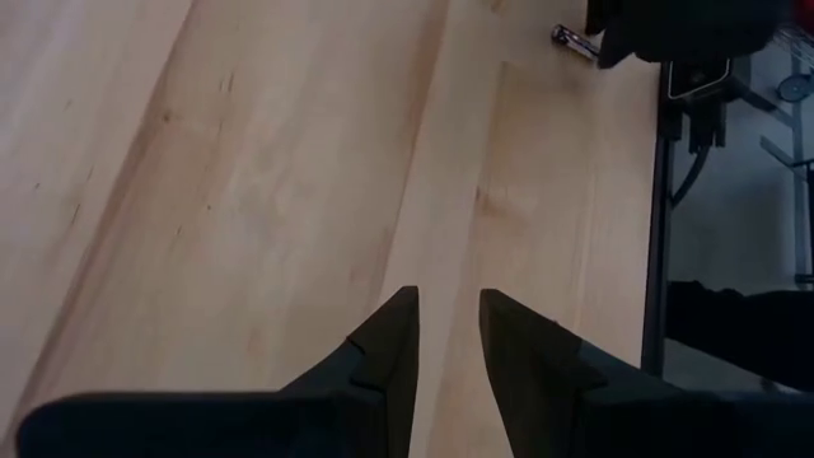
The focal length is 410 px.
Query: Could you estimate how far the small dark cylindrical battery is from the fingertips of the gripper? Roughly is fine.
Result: 28 cm.
